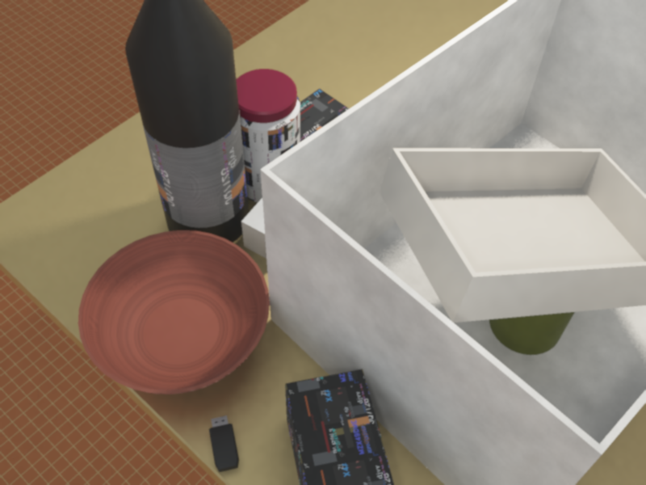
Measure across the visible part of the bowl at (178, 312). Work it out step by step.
Actual size ≈ 17.2 cm
Opposite edges: (78, 312), (268, 312)
Size in pixels = 268 - 78 = 190 px
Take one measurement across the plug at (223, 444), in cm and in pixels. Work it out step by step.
Actual size ≈ 4.8 cm
Opposite edges: (218, 417), (228, 470)
Size in pixels = √((228 - 218)² + (470 - 417)²) = 54 px
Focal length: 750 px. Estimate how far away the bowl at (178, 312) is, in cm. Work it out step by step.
Distance from the camera = focal length · actual size / size in pixels = 750 · 17.2 / 190 = 67.9 cm
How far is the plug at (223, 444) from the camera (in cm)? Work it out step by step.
Distance from the camera = focal length · actual size / size in pixels = 750 · 4.8 / 54 = 66.7 cm
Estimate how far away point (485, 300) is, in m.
0.547
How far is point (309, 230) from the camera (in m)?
0.557
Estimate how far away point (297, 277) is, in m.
0.626
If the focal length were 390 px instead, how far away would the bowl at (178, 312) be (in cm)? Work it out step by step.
Distance from the camera = focal length · actual size / size in pixels = 390 · 17.2 / 190 = 35.3 cm
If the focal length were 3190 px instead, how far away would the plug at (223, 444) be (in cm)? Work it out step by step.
Distance from the camera = focal length · actual size / size in pixels = 3190 · 4.8 / 54 = 283.6 cm
